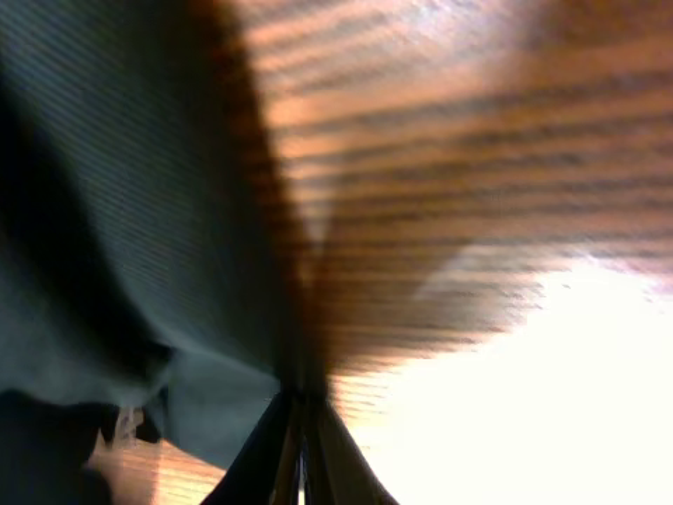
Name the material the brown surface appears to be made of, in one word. Wood
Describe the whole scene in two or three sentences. Dark, folded cloth-like material covers the left side of the view, resting on a brown surface with a striped wood grain. A bright glare washes out the lower right, and dark pointed tips, likely the gripper's, show at the bottom edge.
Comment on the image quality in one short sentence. The image is blurry, with a strong overexposed glare in the lower right.
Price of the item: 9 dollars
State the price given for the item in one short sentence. The item's price is 9 dollars.
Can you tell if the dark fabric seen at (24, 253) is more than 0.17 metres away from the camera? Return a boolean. false
